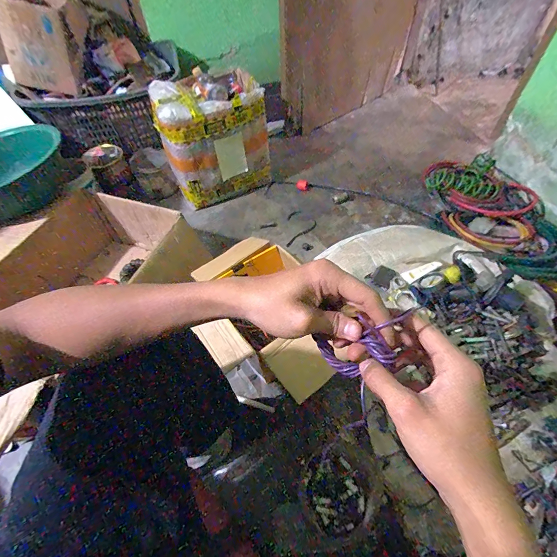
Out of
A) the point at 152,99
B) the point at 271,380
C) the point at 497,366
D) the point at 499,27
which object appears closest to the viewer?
the point at 497,366

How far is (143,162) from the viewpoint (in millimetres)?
1190

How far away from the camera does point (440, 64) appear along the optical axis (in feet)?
5.64

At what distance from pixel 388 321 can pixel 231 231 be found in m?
0.95

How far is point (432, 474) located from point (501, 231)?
3.336ft

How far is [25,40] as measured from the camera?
3.404 feet

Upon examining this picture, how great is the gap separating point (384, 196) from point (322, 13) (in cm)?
76.4

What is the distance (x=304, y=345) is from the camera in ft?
2.09

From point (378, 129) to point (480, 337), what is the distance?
1.10 metres

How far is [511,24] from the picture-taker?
1.69m

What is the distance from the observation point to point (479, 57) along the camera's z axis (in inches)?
69.61

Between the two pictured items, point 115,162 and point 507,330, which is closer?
point 507,330

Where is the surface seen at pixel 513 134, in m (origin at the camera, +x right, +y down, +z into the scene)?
(0.799, -0.486, 1.097)

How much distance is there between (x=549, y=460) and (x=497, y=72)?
2.07m

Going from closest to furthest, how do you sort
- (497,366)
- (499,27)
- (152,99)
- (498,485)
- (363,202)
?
(498,485), (497,366), (152,99), (363,202), (499,27)

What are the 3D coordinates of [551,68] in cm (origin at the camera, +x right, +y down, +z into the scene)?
(80.7, -62.2, 96.0)

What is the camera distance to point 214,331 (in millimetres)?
655

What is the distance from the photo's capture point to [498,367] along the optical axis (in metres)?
0.63

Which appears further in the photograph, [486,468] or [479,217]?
[479,217]

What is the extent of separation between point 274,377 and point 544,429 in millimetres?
536

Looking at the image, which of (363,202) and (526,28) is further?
(526,28)

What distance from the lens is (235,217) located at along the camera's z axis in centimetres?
115.4

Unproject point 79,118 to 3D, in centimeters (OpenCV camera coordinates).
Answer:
(-70.0, -56.2, 112.3)
